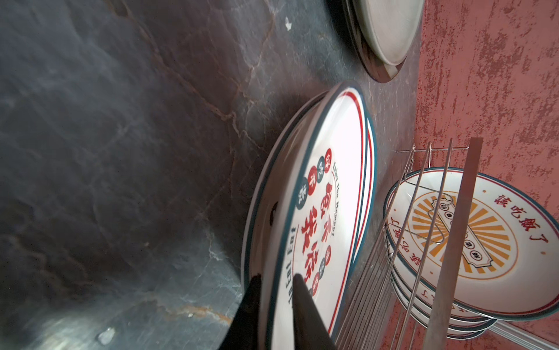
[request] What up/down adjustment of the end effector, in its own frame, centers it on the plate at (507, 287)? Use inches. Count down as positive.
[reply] 5.1
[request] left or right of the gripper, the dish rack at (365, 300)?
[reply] right
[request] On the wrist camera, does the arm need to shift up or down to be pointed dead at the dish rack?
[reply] down
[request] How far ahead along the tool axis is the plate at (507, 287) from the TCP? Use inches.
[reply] 3.5
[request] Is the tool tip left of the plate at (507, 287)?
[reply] yep
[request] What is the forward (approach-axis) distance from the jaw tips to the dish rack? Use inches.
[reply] 7.3
